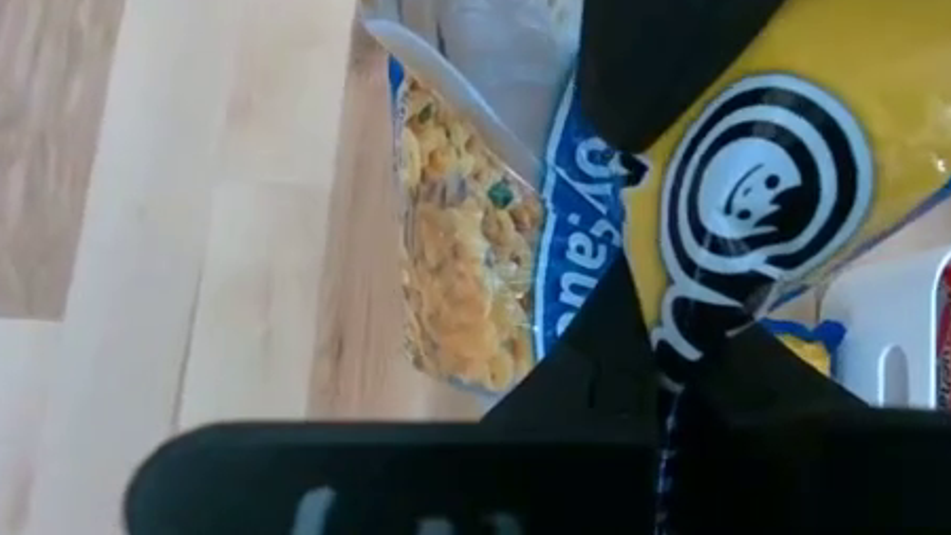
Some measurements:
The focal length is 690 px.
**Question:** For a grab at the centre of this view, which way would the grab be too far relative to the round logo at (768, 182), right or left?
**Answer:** Left

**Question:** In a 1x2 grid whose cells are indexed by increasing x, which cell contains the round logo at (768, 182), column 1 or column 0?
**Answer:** Column 1

